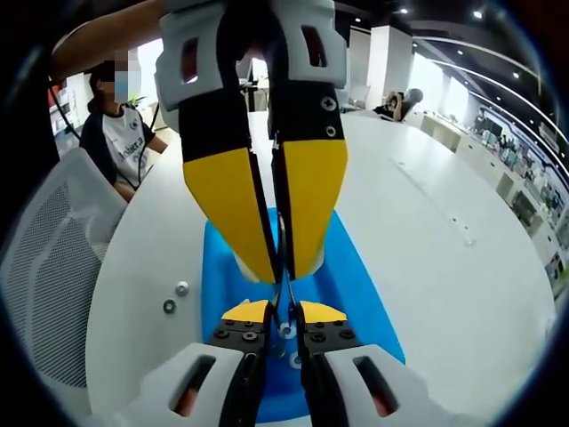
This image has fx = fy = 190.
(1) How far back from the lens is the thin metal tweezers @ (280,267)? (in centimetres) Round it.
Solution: 7 cm
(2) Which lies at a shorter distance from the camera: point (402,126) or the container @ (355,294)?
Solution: the container @ (355,294)
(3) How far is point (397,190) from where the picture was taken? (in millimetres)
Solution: 305 mm
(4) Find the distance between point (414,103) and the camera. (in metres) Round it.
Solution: 1.46 m
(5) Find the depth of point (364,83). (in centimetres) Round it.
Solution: 294 cm
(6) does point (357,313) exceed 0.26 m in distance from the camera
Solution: no
